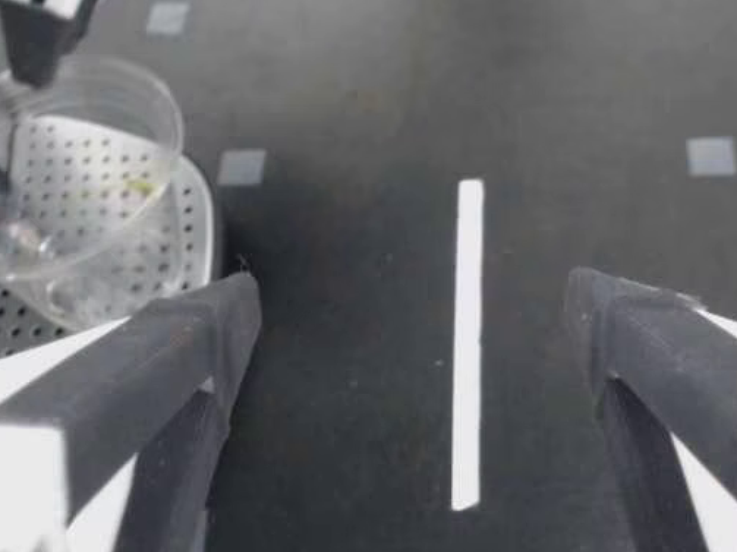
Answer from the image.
What's the distance to the point at (516,410) from the camera position in centimetres?
37.0

Using depth, how far is the point at (516,410) from the point at (597,87) in centimetres?
16.5

Depth check: which is nearer the camera, the point at (327,533) or the point at (597,87)?
point at (327,533)

distance from camera to the point at (658,202) in centimetres?
40.3

What distance separates the point at (471,346) from the camera in centimetres?
38.5

how far the point at (327,533) from the point at (340,312)
(Unit: centimetres)
9.2

Camera-to-point at (340,312) range in centimetres?
40.0

What's the distance from my viewpoint to the point at (274,485) in centimetres?
37.0

